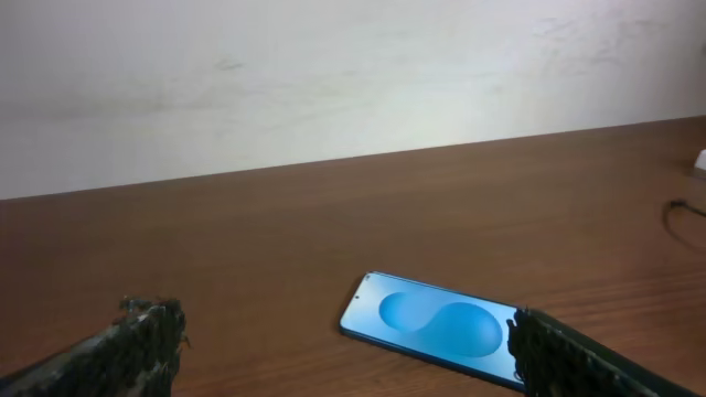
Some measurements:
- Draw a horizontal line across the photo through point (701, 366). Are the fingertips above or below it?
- The fingertips appear above point (701, 366) in the photo.
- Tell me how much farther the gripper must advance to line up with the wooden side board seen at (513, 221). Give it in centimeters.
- Around 31.5 cm to go.
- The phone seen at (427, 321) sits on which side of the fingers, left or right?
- Right for the phone seen at (427, 321).
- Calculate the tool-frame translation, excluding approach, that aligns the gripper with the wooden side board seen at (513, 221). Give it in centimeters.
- The gripper should go 19.8 cm right and 14.7 cm down.
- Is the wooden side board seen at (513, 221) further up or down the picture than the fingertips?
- The wooden side board seen at (513, 221) is further up in the picture.
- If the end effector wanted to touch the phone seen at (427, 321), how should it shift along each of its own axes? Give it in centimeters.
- The TCP reaches the phone seen at (427, 321) after a tool-frame translation of 6.3 cm right, 15.4 cm down and 15.6 cm forward.
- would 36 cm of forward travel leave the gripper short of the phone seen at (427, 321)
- No.
